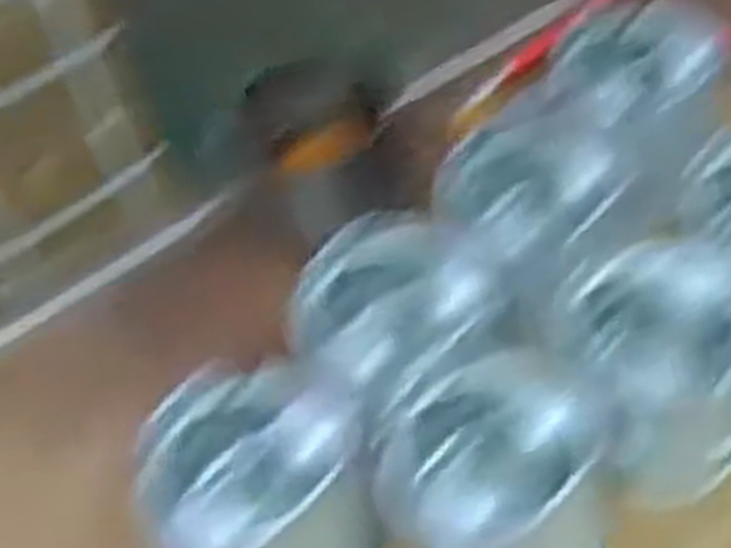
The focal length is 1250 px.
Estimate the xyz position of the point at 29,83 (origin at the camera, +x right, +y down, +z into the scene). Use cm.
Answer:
(-40.9, -23.3, 157.8)

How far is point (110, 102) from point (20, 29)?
0.147 m

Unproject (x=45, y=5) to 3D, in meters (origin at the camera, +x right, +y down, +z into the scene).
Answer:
(-0.390, -0.329, 1.581)

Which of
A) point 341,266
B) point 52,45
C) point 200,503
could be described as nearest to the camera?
point 200,503

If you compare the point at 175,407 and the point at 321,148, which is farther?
the point at 321,148

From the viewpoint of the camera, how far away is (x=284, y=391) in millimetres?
590

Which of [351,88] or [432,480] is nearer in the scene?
[432,480]

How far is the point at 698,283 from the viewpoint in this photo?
0.600 metres

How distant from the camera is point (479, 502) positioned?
0.567 metres

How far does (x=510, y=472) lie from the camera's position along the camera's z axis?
0.568 m

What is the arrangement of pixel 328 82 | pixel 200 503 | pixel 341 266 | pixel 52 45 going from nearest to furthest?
pixel 200 503 → pixel 341 266 → pixel 328 82 → pixel 52 45

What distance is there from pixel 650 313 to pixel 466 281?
0.093 meters

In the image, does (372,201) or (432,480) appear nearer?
(432,480)

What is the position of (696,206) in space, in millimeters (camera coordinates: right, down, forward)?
(168, -34, 621)

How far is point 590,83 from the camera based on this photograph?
2.319ft

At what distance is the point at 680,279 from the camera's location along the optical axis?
60.3 centimetres

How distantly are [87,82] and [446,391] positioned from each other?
1162 mm

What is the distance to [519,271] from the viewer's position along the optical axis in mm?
617

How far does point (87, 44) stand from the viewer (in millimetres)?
1616

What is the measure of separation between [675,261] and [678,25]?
0.574 feet

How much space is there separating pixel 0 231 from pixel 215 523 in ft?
3.727

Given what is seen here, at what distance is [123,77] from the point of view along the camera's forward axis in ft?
5.389

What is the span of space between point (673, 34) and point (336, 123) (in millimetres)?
202
